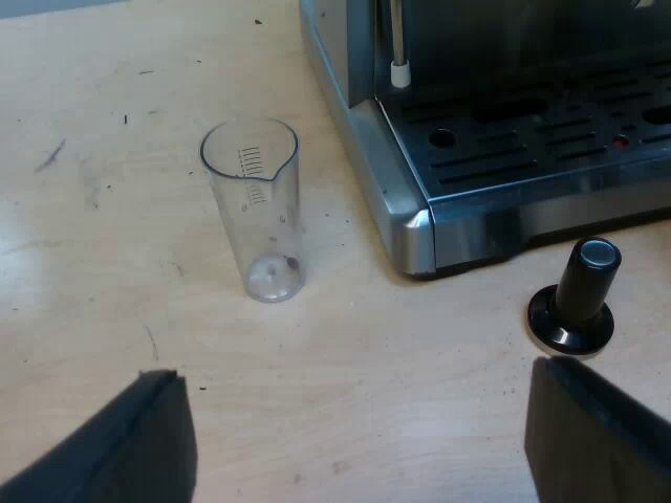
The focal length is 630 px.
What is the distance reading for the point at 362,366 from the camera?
1.239 ft

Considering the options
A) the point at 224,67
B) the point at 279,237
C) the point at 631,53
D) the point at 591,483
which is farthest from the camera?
the point at 224,67

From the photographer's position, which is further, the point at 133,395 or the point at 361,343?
the point at 361,343

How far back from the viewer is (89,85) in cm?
56.7

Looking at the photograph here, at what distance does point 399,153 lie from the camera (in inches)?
16.36

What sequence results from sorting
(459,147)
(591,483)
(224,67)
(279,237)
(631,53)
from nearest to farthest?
1. (591,483)
2. (279,237)
3. (459,147)
4. (631,53)
5. (224,67)

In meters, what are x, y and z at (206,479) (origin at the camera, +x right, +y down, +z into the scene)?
(-0.073, 0.112, 0.337)

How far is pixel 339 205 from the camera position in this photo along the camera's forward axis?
0.46 metres

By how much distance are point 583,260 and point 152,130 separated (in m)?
0.36

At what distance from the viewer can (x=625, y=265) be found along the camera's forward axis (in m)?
0.42

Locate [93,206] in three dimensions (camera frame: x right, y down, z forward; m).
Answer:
(-0.183, -0.044, 0.470)

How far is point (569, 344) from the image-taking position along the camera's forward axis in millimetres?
372

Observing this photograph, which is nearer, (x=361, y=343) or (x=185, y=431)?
(x=185, y=431)

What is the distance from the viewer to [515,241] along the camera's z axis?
408mm

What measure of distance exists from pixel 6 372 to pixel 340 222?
9.09 inches

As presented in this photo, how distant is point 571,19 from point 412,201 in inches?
7.39

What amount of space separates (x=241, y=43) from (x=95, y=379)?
14.24 inches

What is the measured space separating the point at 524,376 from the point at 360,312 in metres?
0.11

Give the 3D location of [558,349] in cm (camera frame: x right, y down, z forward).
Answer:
(12.6, 4.8, 37.4)

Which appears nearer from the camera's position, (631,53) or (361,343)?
(361,343)

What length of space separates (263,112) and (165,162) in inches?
3.73

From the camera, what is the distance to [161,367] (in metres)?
0.38

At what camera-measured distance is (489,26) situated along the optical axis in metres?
0.43
